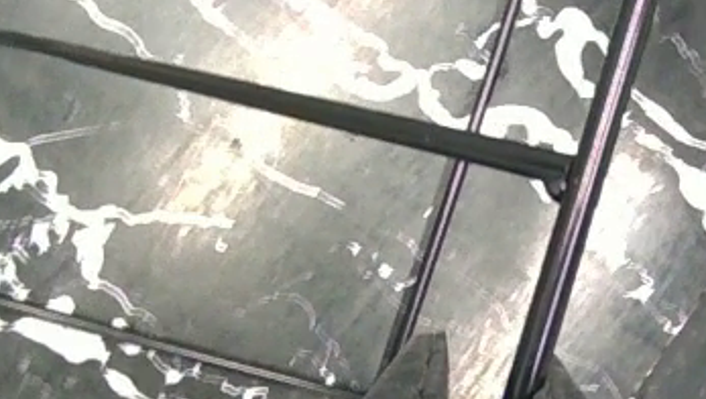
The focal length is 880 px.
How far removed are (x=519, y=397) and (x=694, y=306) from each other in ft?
0.741

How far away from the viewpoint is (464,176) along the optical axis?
0.321 meters

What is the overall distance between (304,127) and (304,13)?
0.040 meters

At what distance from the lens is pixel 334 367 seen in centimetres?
31.9

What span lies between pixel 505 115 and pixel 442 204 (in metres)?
0.040

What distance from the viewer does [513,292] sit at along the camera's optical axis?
0.321m

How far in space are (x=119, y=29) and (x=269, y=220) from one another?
0.082m

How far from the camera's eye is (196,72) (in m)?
0.322

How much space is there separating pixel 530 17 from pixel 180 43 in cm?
12.4

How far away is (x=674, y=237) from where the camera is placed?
0.321 metres

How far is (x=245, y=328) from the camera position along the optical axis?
1.048 ft

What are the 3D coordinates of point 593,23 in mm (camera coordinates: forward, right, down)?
(322, 89, -65)

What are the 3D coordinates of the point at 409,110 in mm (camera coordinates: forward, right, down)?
(322, 22, -32)

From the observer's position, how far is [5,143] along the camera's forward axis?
0.321m

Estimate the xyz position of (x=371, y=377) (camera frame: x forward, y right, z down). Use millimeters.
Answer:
(319, 7, 65)

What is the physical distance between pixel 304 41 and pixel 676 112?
0.459ft

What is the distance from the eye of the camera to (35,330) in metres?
0.319

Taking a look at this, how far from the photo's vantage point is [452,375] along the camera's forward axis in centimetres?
32.0
